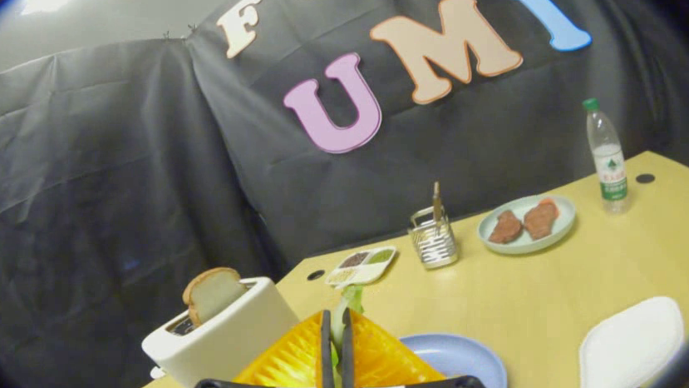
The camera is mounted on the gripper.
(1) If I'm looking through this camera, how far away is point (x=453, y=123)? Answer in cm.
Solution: about 75.2 cm
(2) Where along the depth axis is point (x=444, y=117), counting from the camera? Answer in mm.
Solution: about 757 mm
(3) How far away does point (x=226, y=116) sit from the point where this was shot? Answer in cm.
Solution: about 105.3 cm
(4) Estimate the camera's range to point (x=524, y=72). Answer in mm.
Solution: about 603 mm
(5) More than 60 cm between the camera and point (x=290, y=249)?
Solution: yes
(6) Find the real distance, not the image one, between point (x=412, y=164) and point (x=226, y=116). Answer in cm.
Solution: about 79.9 cm
